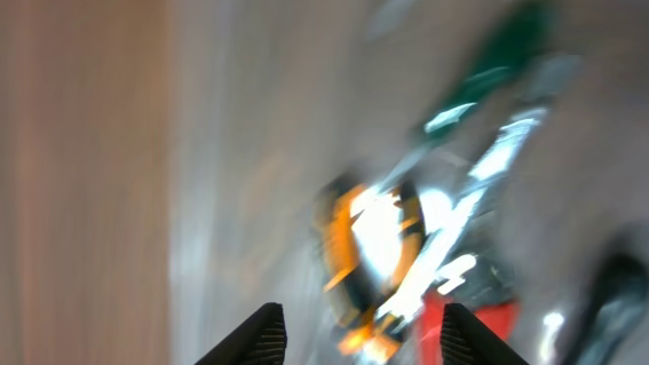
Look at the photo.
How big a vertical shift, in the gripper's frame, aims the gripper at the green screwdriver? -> up 5.8 cm
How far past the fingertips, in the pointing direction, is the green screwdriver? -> 9.7 cm
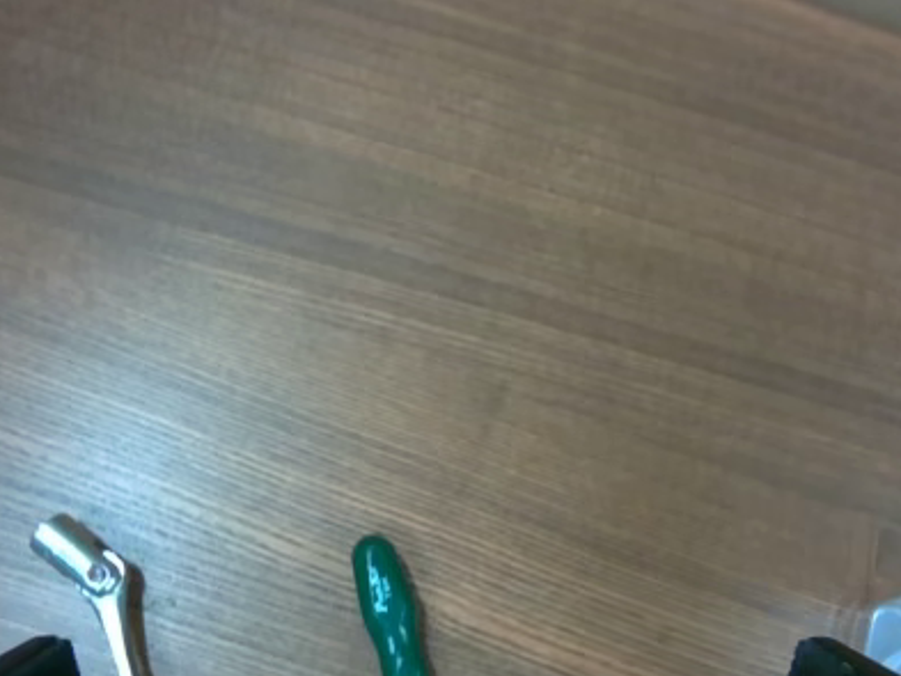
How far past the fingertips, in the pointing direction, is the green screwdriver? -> 13.3 cm
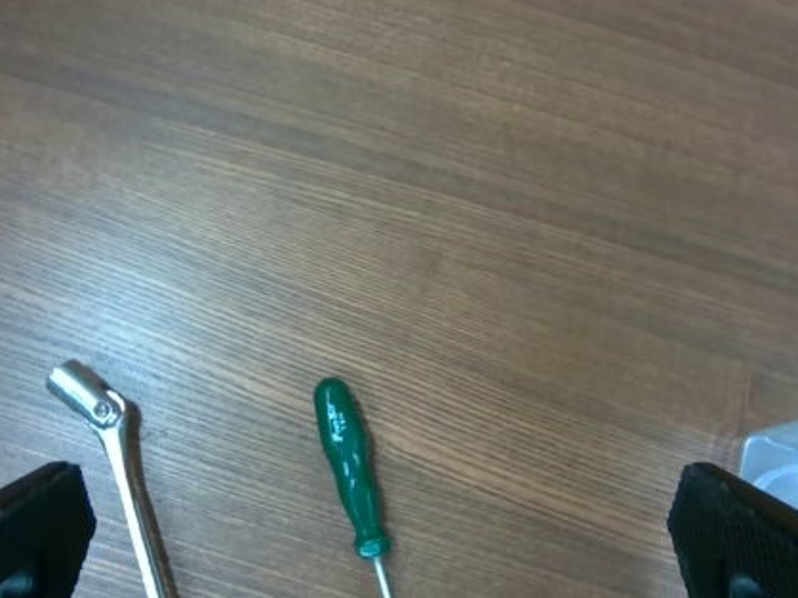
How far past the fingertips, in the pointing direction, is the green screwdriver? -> 12.9 cm
